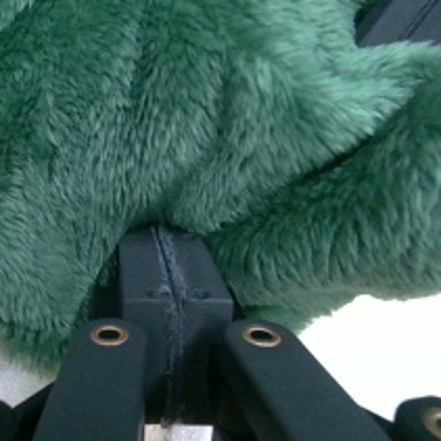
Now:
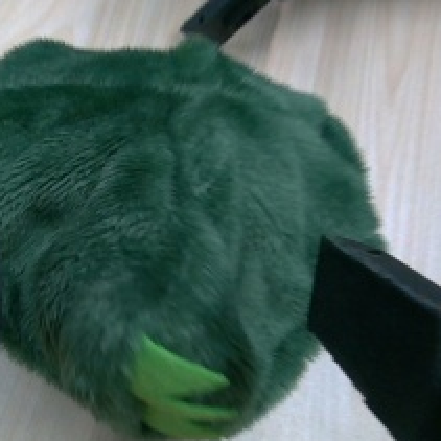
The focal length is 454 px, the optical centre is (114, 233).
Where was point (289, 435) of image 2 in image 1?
hidden
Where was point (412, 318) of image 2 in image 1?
on the gripper
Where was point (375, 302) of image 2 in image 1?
on the gripper
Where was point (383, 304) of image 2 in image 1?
on the gripper
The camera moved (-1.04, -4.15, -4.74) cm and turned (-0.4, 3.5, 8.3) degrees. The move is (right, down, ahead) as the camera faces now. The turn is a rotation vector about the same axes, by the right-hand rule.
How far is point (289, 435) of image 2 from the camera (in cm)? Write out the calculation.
Match in image 1: hidden, so can't triangulate
Depth ~ 16.2 cm
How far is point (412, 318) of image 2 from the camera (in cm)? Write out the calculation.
Match in image 1: it moves with the camera, so can't triangulate
Depth ~ 7.2 cm
